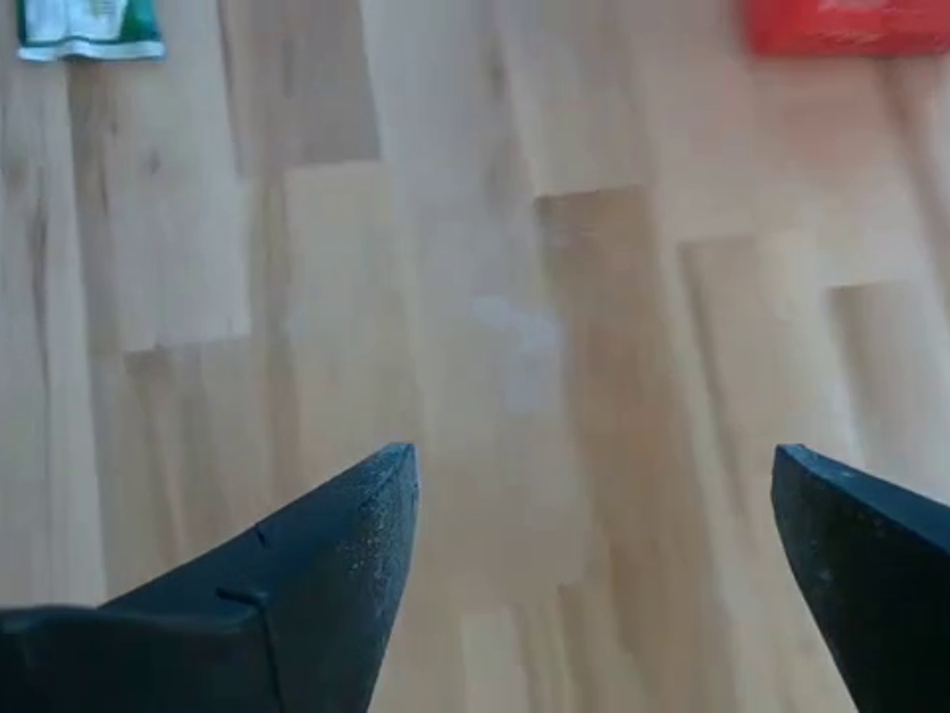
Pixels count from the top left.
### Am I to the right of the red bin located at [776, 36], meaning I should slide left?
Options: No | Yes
No

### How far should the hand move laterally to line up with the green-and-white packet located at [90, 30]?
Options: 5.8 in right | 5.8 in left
5.8 in left

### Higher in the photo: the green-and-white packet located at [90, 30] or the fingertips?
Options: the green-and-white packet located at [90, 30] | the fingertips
the green-and-white packet located at [90, 30]

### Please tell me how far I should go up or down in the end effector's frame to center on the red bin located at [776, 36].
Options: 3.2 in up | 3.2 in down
3.2 in up

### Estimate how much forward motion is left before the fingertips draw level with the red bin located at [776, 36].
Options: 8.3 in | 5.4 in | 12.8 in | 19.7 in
5.4 in

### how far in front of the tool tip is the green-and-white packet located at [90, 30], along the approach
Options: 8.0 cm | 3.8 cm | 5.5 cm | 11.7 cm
11.7 cm

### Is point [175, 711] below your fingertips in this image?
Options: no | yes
yes

